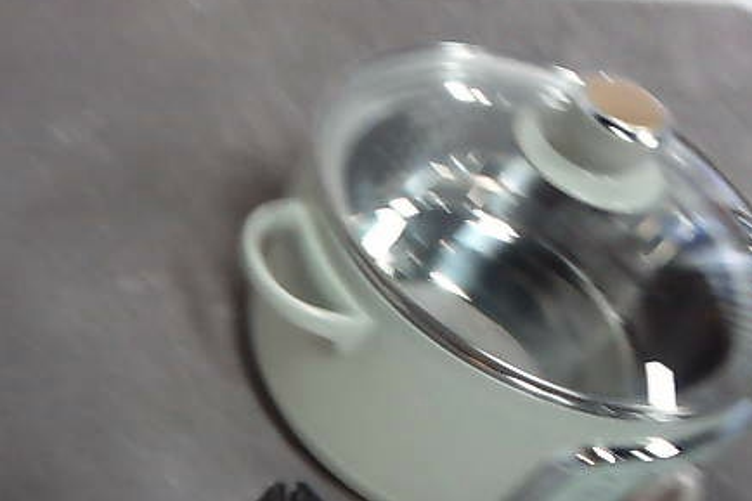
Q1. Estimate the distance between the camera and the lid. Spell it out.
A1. forty-seven centimetres

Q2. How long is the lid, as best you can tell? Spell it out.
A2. twenty-three centimetres

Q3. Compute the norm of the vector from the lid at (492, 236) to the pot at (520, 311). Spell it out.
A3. five centimetres

